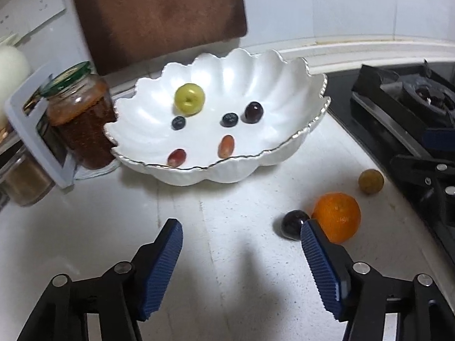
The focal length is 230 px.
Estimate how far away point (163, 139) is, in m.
0.312
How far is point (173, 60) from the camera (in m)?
0.377
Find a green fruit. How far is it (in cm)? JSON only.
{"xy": [189, 98], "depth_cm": 32.1}
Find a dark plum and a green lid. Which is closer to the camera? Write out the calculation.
Dark plum: at (294, 225), depth ~ 18.6 cm
Green lid: at (68, 79), depth ~ 21.3 cm
Compare the depths: 18.6 < 21.3
Closer to the camera: dark plum
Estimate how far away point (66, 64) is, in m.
0.308
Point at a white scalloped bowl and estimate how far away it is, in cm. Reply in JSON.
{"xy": [282, 83], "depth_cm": 34.0}
